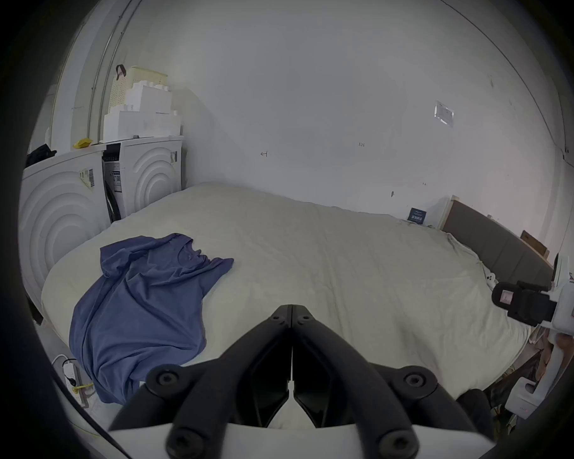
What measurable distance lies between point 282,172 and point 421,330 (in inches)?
45.52

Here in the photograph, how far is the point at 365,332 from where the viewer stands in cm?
34.4

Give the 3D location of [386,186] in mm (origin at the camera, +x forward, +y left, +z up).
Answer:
(1167, -737, 321)

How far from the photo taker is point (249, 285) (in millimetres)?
430

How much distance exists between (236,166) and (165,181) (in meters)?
0.51

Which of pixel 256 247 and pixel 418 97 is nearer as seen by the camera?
pixel 256 247

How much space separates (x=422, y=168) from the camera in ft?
3.52

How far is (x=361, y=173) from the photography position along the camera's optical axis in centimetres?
115.2

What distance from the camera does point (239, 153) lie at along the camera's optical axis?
116.2cm

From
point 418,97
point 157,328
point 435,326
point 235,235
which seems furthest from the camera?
point 418,97

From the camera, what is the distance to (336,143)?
1081 mm

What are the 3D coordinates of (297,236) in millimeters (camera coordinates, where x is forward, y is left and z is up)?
(693, -40, -26)

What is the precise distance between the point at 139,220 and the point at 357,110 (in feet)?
4.51

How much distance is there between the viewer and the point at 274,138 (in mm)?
1103

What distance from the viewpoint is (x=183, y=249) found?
1.614 feet

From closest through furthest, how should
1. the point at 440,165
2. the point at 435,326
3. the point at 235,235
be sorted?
1. the point at 435,326
2. the point at 235,235
3. the point at 440,165

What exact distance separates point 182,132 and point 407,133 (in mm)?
1691

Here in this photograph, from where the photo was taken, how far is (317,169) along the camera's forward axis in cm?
116.8

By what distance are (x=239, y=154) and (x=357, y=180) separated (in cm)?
84.9

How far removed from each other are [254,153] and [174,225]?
2.566ft

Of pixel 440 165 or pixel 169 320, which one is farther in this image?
pixel 440 165

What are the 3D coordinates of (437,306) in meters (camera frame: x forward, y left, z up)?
(0.418, -0.500, -0.261)

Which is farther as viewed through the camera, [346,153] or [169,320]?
[346,153]
